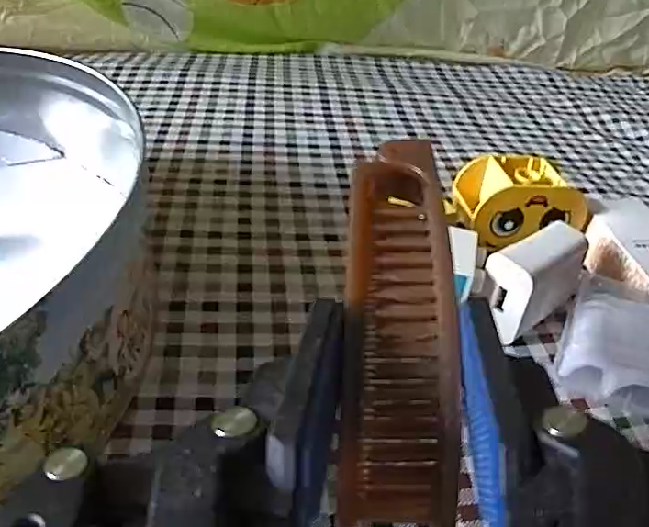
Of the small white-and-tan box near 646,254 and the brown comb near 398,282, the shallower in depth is the brown comb.
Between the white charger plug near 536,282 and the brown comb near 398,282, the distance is 0.10 m.
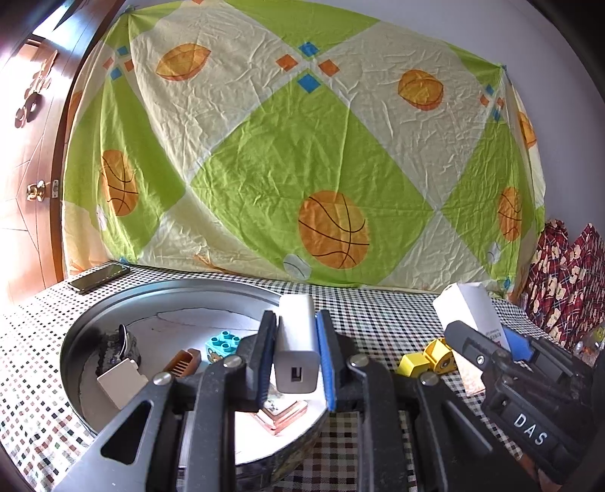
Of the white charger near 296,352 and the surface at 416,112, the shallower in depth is the white charger near 296,352.
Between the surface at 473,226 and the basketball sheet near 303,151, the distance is 0.46 m.
